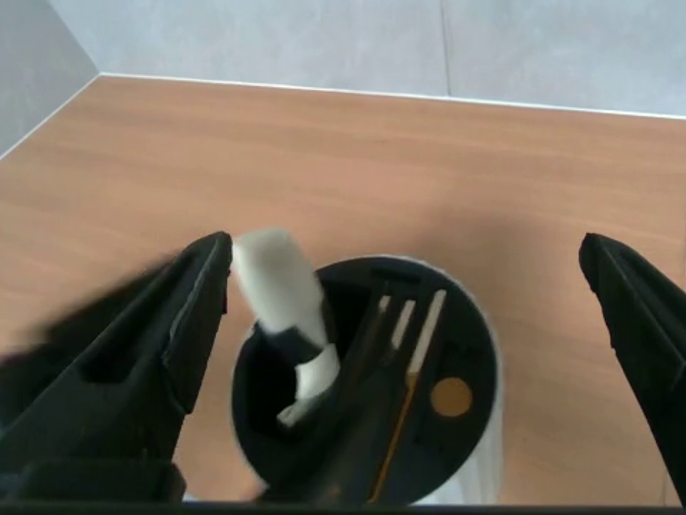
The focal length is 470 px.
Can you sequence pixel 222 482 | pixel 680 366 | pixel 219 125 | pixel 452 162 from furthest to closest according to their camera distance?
pixel 219 125
pixel 452 162
pixel 222 482
pixel 680 366

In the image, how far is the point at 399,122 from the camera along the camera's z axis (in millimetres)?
704

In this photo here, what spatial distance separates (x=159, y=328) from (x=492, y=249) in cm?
48.5

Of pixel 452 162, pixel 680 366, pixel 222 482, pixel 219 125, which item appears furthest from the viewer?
pixel 219 125

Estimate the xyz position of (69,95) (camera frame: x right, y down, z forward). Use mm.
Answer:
(-552, -328, 975)

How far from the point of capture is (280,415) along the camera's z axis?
0.258m

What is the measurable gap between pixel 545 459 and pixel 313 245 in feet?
1.176

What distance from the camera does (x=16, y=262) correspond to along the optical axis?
0.748 meters

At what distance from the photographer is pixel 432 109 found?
2.311 ft

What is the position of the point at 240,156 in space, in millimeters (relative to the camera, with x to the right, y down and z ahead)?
(-169, -167, 789)

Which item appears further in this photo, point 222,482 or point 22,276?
point 22,276

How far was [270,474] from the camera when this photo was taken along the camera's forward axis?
0.232 m

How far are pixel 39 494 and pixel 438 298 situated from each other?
8.92 inches

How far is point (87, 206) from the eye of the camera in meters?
0.800

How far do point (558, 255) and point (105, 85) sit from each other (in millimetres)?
964

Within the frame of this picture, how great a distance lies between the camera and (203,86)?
914 mm

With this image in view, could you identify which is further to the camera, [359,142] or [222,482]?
[359,142]

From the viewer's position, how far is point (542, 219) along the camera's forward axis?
21.28 inches

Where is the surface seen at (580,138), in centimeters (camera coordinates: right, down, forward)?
(31.1, -15.6, 58.9)

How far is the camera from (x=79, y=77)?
983 millimetres

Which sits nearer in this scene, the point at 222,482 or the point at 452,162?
the point at 222,482

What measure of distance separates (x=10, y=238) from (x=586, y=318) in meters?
0.864

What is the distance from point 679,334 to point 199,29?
2.838 ft
